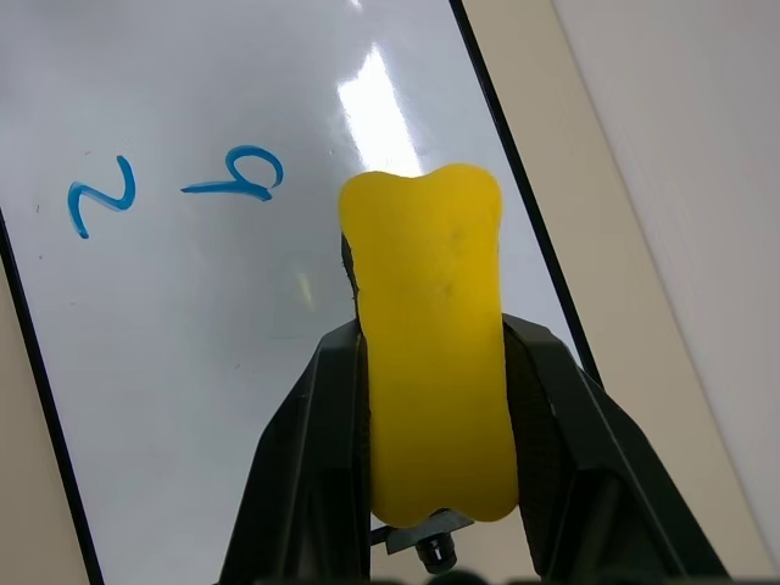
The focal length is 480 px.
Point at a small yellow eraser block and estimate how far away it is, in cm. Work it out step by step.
Position in the image: (421, 234)
Opposite edges: (418, 178), (441, 508)
Apparent size = sqrt((441 - 418)^2 + (508 - 178)^2) = 331 px
True size: about 5.7 cm
Depth = focal length * true size / apparent size = 480 * 5.7 / 331 = 8.3 cm
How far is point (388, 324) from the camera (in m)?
0.08
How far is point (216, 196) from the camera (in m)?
0.19
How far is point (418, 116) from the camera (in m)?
0.20
